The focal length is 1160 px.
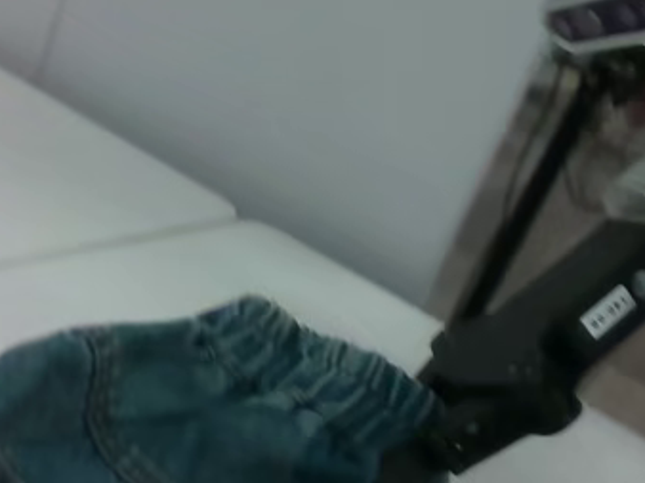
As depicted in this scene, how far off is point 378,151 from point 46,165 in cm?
24.0

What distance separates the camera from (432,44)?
2.723 feet

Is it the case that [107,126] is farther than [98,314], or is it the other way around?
[107,126]

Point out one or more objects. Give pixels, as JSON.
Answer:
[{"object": "elastic band", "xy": [292, 359]}]

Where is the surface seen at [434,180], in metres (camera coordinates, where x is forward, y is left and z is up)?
(0.843, -0.080, 0.044)

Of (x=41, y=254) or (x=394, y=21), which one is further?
(x=394, y=21)

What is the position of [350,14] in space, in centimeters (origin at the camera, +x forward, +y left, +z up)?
(84.8, -2.0, 16.6)

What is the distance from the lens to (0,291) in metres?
0.57

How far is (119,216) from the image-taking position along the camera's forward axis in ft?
2.44

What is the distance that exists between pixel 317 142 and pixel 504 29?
0.16 metres

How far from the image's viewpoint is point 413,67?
0.84 metres

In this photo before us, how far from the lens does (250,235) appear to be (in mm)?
822

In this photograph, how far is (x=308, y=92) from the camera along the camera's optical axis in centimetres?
86.6

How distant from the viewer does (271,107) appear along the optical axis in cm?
87.9

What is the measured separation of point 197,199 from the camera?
848 millimetres

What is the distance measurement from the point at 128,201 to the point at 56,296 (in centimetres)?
19.3

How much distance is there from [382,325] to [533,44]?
22.0 cm
